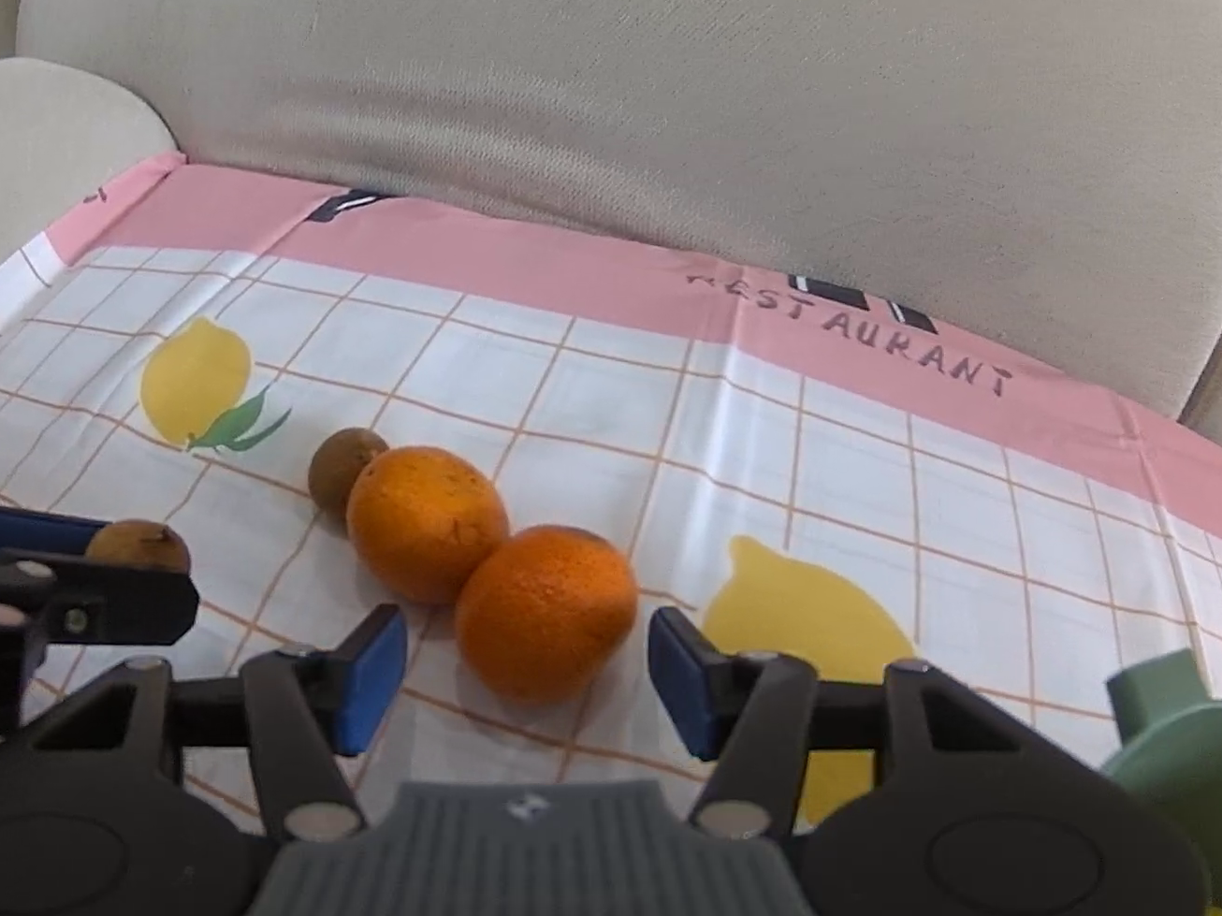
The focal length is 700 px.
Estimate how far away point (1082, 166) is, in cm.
27.1
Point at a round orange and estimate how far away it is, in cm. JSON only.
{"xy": [545, 612], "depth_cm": 15.9}
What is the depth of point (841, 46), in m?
0.293
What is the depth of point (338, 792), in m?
0.062
